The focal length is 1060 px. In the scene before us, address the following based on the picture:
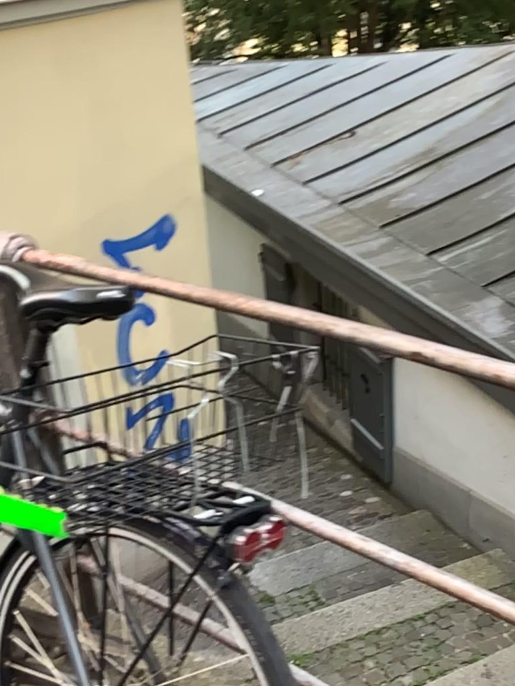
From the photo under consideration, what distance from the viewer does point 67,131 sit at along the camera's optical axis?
4.63m

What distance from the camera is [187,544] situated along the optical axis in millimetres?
1538

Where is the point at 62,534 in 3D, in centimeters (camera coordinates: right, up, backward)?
(-28, -28, -155)

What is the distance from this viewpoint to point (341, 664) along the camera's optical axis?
15.3 ft

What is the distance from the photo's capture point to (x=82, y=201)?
4.78 metres

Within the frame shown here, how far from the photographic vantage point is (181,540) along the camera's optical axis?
5.07ft

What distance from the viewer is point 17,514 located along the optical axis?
1423mm

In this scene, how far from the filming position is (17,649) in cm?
217

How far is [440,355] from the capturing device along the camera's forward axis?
4.09 ft

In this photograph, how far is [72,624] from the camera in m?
1.93
